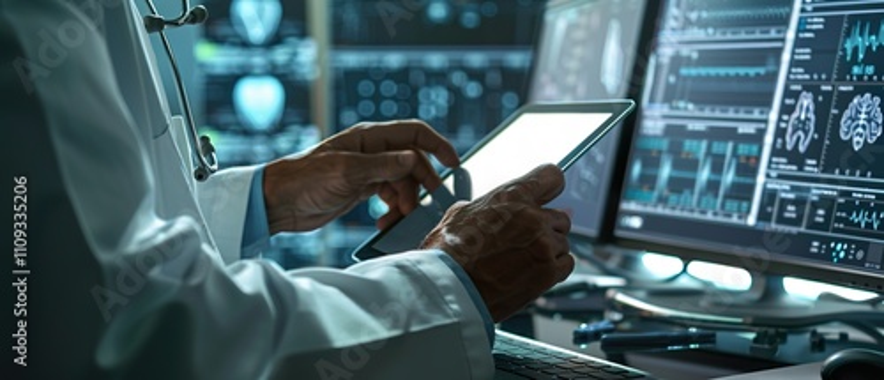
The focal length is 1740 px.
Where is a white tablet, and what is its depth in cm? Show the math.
Location: (502, 163)
Endpoints: (354, 255), (626, 99)
Size in the image = √((626 − 354)² + (255 − 99)²) = 314 px
Physical size ≈ 25.0 cm
Distance = focal length × physical size ÷ size in the image = 1740 × 25.0 ÷ 314 = 138.5 cm
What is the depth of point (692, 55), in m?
1.45
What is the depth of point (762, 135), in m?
1.36
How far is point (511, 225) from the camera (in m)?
1.16
